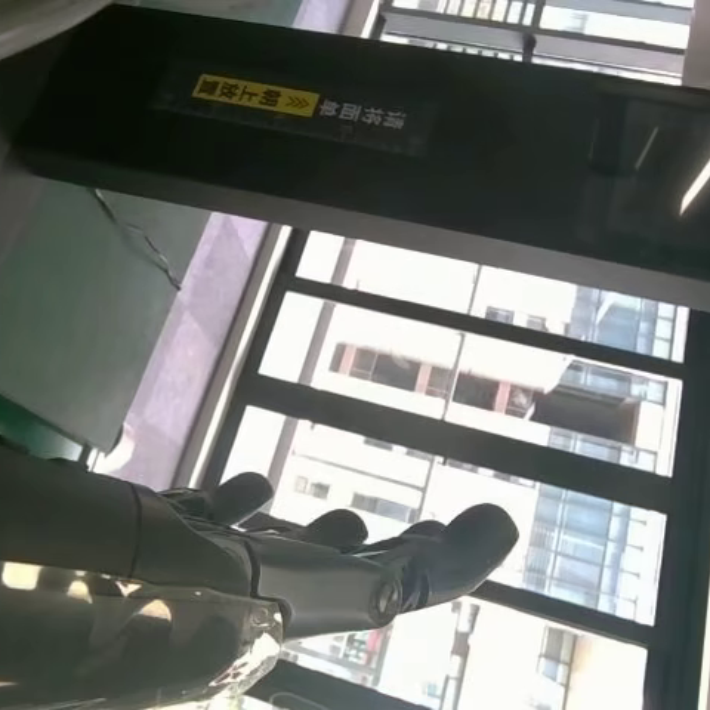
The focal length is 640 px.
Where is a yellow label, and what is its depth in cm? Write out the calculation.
Pixel: (225, 89)
Edge pixels: (195, 84), (316, 106)
Span in the image = √((316 − 195)² + (106 − 84)²) = 123 px
True span ≈ 8.9 cm
Depth = focal length × true span ÷ span in the image = 640 × 8.9 ÷ 123 = 46.3 cm
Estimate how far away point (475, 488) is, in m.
2.593
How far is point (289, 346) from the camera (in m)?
2.894
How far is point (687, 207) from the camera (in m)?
0.385
